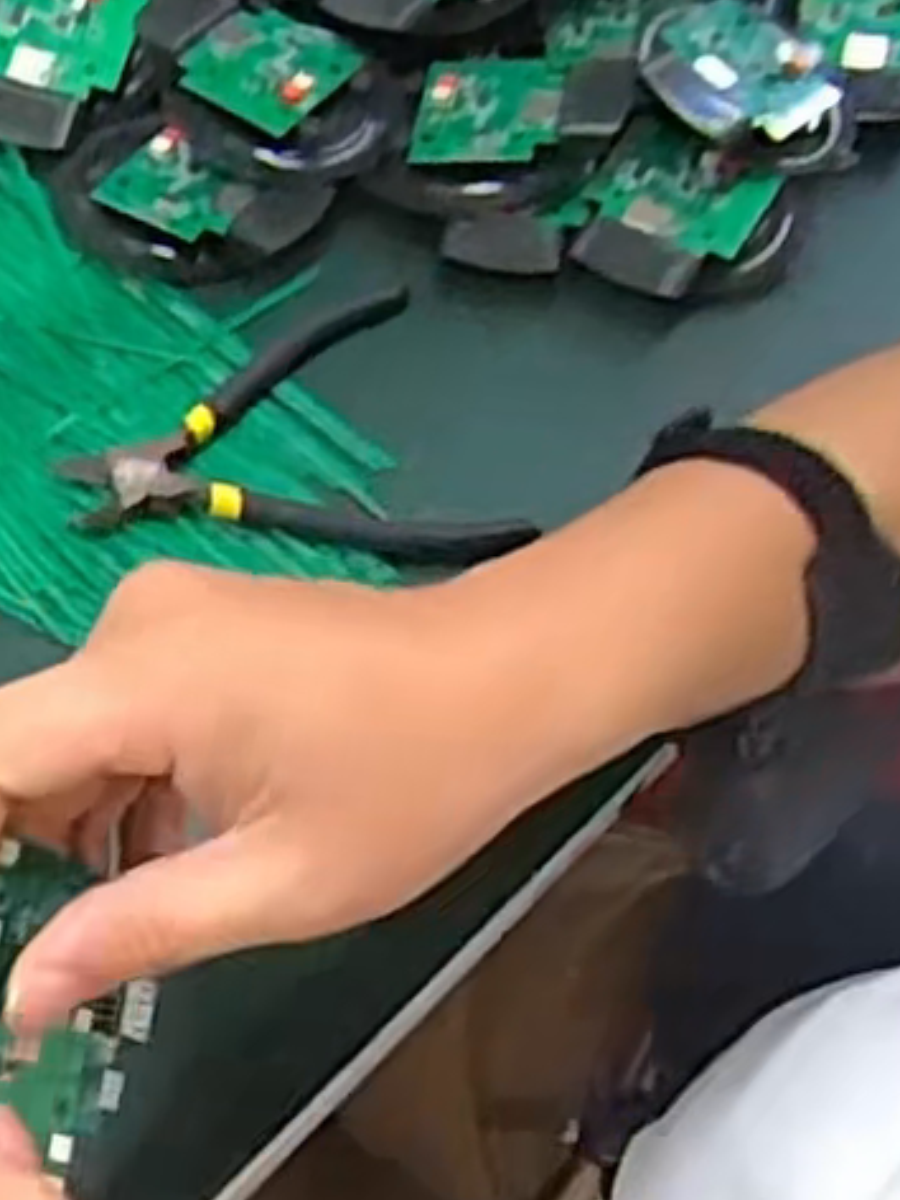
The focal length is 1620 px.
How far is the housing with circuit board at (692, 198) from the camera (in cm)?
57.7
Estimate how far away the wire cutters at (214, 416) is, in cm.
52.6
